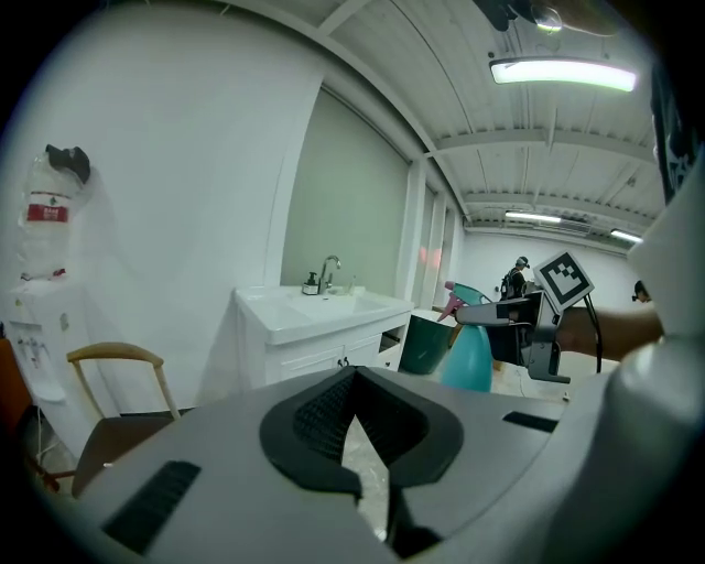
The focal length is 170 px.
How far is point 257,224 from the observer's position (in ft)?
2.593

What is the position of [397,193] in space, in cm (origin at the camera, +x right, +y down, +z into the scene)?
(56.9, -114.4, 197.5)

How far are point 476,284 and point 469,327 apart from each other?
5.372m

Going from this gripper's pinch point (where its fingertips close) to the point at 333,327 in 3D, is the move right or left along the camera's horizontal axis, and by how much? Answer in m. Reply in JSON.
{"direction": "left", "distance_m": 0.083}

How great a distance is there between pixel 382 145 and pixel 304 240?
1.590 m

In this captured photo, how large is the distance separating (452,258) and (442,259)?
273 millimetres

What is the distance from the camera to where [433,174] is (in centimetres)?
234.1

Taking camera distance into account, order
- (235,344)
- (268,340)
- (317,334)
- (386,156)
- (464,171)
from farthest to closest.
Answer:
1. (464,171)
2. (386,156)
3. (235,344)
4. (317,334)
5. (268,340)

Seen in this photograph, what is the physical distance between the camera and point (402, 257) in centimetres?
217.0

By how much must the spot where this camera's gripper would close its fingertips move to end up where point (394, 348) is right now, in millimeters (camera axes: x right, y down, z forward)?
(282, 418, 981)

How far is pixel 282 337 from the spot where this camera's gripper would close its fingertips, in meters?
0.414

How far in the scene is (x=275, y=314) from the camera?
59.3 centimetres

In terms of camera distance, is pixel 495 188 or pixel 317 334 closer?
pixel 317 334

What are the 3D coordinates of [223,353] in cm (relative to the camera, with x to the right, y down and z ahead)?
(-71.2, 39.5, 73.1)

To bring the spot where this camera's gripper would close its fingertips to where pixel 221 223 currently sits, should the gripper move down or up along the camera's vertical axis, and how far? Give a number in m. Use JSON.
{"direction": "up", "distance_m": 0.338}

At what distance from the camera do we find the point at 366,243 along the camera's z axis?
1659 mm

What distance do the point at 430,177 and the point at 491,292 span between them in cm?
377.9

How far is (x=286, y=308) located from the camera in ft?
2.332

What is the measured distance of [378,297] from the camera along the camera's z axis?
1.286 metres

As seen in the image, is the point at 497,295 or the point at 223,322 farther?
the point at 497,295

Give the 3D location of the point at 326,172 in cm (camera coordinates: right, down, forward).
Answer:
(-21.4, -87.5, 118.6)

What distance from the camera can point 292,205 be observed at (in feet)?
3.413

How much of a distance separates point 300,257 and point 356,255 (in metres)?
0.597

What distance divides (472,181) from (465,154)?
91.3 cm

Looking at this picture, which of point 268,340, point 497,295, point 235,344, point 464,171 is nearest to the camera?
point 268,340

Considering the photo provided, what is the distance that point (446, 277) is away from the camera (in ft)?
11.458

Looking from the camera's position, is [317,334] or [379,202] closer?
[317,334]
